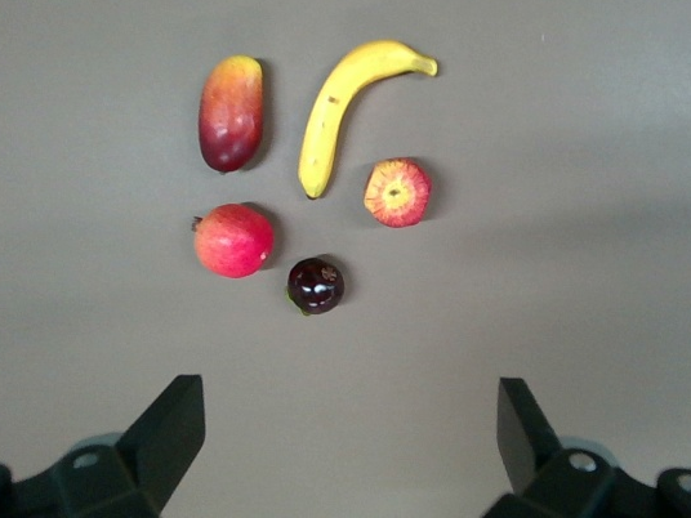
The gripper's remaining advance to be level with the fruits is 353 millimeters.
The fruits lie to the gripper's left.
Relative to where the gripper currently aims, the apple lies 24 millimeters to the right and 55 millimeters up.
The forward offset of the banana from the gripper's fingertips along the approach axis is 355 millimeters.
Relative to the gripper, the banana is on the left.
To be level with the apple, the gripper must still advance 326 millimeters.
